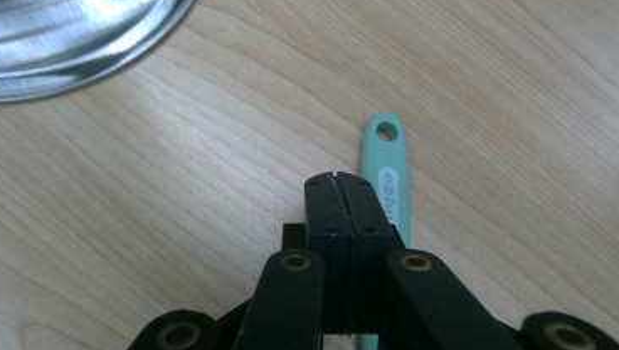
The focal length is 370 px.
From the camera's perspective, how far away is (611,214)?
0.457 feet

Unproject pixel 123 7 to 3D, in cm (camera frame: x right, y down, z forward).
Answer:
(-7.1, -6.4, 13.8)

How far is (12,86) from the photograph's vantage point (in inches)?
4.90

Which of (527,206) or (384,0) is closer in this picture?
(527,206)

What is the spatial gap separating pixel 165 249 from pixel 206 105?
2.08 inches

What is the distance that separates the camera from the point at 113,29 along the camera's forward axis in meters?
0.14

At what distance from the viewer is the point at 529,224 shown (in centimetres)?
13.4

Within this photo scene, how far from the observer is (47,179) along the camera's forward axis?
11.8cm

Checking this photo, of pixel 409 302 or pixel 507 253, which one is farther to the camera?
pixel 507 253

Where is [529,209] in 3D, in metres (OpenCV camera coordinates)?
(0.081, 0.013, 0.136)

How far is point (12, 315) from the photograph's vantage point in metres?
0.10

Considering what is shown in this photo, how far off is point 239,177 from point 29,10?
0.10 m

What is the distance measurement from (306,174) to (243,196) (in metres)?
0.02

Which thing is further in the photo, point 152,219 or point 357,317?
point 152,219

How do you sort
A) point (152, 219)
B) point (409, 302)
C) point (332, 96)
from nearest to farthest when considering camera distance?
point (409, 302) < point (152, 219) < point (332, 96)

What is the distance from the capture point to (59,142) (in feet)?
0.40

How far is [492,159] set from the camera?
0.460ft

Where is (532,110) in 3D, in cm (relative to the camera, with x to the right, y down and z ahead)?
(9.0, -2.6, 14.9)

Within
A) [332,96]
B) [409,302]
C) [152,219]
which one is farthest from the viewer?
[332,96]

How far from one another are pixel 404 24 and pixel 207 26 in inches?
3.17

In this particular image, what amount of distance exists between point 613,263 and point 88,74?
202mm

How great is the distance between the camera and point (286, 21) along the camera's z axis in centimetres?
14.8

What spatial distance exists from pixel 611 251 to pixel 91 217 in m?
0.18
